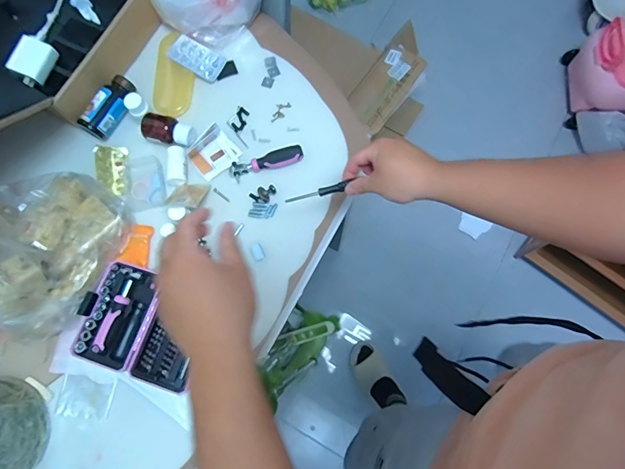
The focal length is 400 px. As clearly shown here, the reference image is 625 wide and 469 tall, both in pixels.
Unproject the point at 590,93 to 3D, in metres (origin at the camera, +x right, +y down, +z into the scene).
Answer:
(0.939, -0.476, 1.358)

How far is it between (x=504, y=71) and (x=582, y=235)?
1.490 metres

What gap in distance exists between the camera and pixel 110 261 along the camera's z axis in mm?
622

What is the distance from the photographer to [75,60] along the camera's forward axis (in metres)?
0.690

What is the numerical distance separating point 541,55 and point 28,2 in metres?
1.645

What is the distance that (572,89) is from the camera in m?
1.421

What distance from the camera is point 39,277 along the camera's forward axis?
0.534 metres

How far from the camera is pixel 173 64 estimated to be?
709 millimetres

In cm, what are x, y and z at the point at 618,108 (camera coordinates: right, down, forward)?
(102.8, -42.3, 135.4)

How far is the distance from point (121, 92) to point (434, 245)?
1.018 metres

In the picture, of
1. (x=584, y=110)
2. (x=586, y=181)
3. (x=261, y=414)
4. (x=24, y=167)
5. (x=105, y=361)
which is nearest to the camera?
(x=261, y=414)

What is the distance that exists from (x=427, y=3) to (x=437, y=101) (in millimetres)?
416

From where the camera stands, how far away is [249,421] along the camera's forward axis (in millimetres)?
278

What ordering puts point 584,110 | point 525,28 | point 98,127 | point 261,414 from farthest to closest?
point 525,28, point 584,110, point 98,127, point 261,414

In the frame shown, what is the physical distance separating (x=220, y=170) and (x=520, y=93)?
136.5 centimetres

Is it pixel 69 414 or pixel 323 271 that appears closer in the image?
pixel 69 414

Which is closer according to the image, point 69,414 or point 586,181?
point 586,181

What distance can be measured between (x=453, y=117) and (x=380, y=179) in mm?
1320

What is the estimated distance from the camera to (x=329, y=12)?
162.1 centimetres

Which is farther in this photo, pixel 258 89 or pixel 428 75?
pixel 428 75

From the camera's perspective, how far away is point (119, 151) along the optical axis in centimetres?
67.8

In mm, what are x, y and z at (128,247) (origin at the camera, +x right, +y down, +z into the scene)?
(-291, 21, 640)

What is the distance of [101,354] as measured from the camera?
59.0 centimetres
